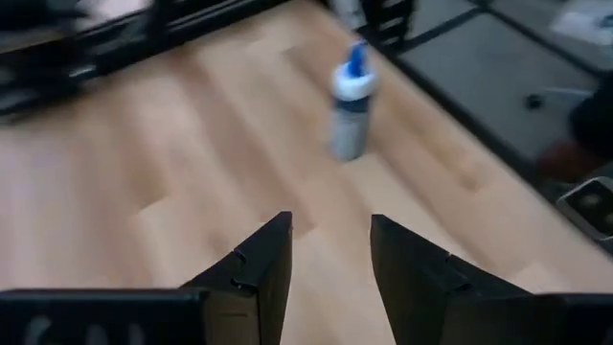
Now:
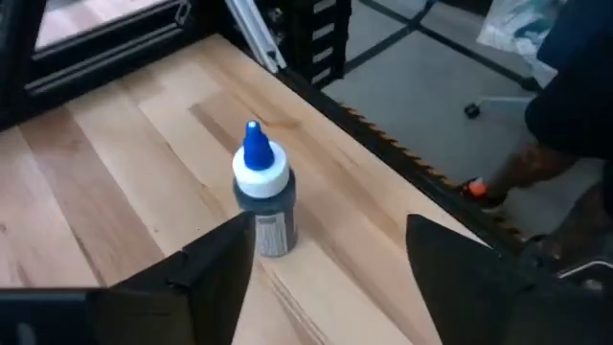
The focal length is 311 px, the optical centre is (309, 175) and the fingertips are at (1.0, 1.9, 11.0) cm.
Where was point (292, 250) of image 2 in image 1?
[359, 158]
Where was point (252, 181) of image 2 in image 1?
[350, 85]
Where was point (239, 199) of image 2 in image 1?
[332, 107]
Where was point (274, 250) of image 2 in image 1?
[347, 153]
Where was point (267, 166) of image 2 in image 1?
[360, 75]
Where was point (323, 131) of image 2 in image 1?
[391, 79]
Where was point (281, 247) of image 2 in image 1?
[353, 151]
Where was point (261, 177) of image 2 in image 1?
[355, 82]
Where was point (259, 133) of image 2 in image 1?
[359, 50]
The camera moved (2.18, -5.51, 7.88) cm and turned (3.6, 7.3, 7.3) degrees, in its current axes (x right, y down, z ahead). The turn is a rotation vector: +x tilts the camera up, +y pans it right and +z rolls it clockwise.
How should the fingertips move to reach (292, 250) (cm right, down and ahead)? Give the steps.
In image 1: (359, 158)
Lens distortion: small
Without the rotation = (359, 158) rotated by (-3.6, -7.3, -7.3) degrees = (318, 174)
Parallax in y = 174 - 250 = -76 px
Pixels from centre = 174 - 175 = -1 px
Depth = (focal length * move down - pixels from centre * move ahead) / parallax = (311 * (-5.51) - (-1) * 7.88) / (-76) = (-1713.61 - (-7.88)) / (-76) = -1705.73 / (-76) = 22.4 cm
Right of the camera = (x - centre x) * depth / focal length = (292 - 309) * 22.4 / 311 = -1.2 cm
Down from the camera = (y - centre y) * depth / focal length = (250 - 175) * 22.4 / 311 = 5.4 cm
From the fingertips = (right, down, depth) - fingertips = (-1.2, 5.4, 22.4) - (1.0, 1.9, 11.0) = (-2.2, 3.5, 11.4) cm
Would the fingertips close on that exact spot? no
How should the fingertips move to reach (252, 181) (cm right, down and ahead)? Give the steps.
In image 1: (350, 85)
Lens distortion: small
Without the rotation = (350, 85) rotated by (-3.6, -7.3, -7.3) degrees = (300, 104)
Parallax in y = 104 - 181 = -77 px
Pixels from centre = 104 - 175 = -71 px
Depth = (focal length * move down - pixels from centre * move ahead) / parallax = (311 * (-5.51) - (-71) * 7.88) / (-77) = (-1713.61 - (-559.48)) / (-77) = -1154.13 / (-77) = 15.0 cm
Right of the camera = (x - centre x) * depth / focal length = (252 - 309) * 15.0 / 311 = -2.7 cm
Down from the camera = (y - centre y) * depth / focal length = (181 - 175) * 15.0 / 311 = 0.3 cm
From the fingertips = (right, down, depth) - fingertips = (-2.7, 0.3, 15.0) - (1.0, 1.9, 11.0) = (-3.7, -1.6, 4.0) cm
Would the fingertips close on that exact spot? no
